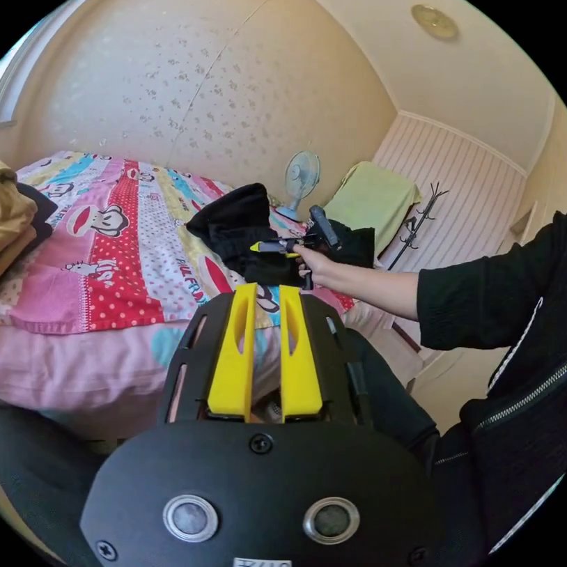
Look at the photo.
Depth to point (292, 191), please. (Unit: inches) ~75.8 inches
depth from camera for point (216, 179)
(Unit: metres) ~1.790 metres
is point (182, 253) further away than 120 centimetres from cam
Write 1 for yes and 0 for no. 0
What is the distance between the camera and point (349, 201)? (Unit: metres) ~2.558 metres
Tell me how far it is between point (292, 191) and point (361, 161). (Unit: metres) ~1.604 metres
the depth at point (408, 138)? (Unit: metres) ~2.175 metres
